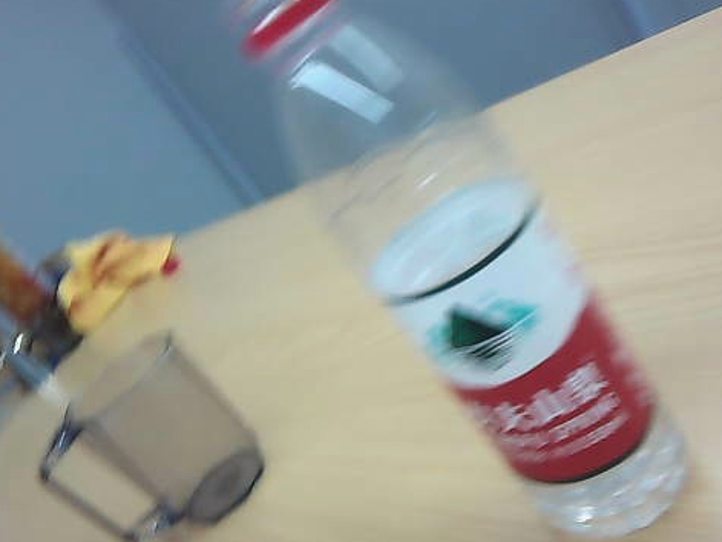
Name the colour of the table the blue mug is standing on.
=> The mug is not blue but a see-through greyish brown, and the table it stands on is light wood-coloured.
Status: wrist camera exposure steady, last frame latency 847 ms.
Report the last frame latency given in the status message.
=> The last frame latency is 847 ms.
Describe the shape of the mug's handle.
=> The mug's handle is angular and roughly rectangular.
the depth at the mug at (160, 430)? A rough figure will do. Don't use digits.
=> thirty-eight centimetres
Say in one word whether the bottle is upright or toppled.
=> Upright
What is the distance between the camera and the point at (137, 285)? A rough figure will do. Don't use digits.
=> one hundred thirteen centimetres
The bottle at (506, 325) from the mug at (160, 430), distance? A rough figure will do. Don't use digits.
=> twenty-four centimetres
